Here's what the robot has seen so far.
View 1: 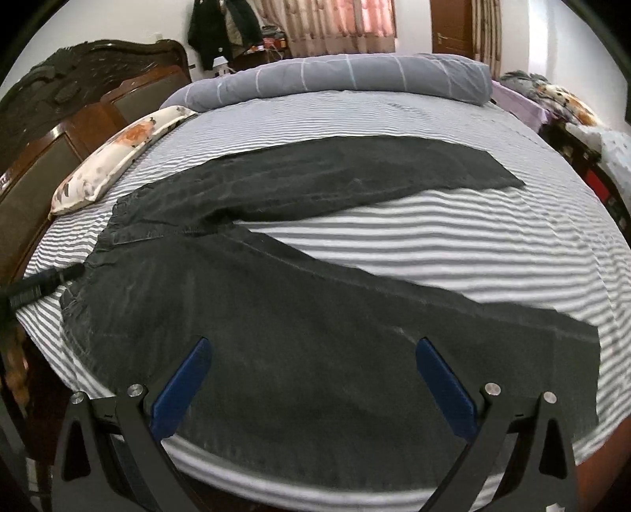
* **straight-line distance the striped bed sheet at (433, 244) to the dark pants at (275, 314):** 18.7 centimetres
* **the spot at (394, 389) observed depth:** 17.1 centimetres
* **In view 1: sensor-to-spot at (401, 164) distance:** 34.4 centimetres
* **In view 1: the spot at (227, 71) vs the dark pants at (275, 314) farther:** the spot at (227, 71)
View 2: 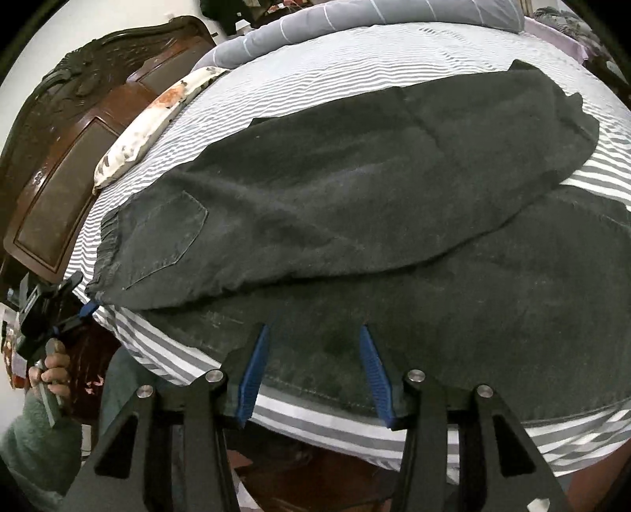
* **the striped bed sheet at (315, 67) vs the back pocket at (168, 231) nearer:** the back pocket
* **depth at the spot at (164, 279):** 22.8 centimetres
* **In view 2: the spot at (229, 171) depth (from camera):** 25.3 centimetres
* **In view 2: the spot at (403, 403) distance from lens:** 6.6 centimetres
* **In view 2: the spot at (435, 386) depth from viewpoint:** 6.7 centimetres
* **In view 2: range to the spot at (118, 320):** 26.4 centimetres
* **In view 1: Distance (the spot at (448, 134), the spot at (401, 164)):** 25.7 centimetres
